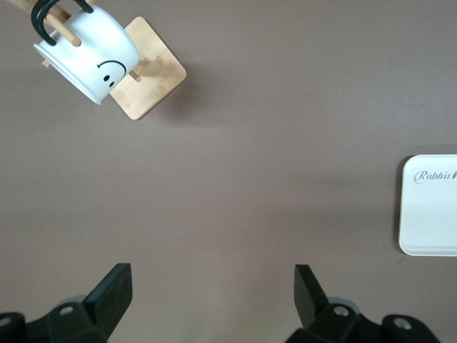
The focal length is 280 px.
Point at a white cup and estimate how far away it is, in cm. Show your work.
Location: (96, 66)
Opposite edges: (65, 76), (116, 21)
Size in the image = √((116 - 65)² + (76 - 21)²) = 75 px
True size ≈ 9.0 cm
Distance = focal length · true size / size in the image = 280 · 9.0 / 75 = 33.6 cm
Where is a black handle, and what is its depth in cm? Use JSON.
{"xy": [40, 13], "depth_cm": 28.7}
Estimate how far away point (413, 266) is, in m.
0.613
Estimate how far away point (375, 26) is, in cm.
56.2
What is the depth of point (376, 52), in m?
0.568
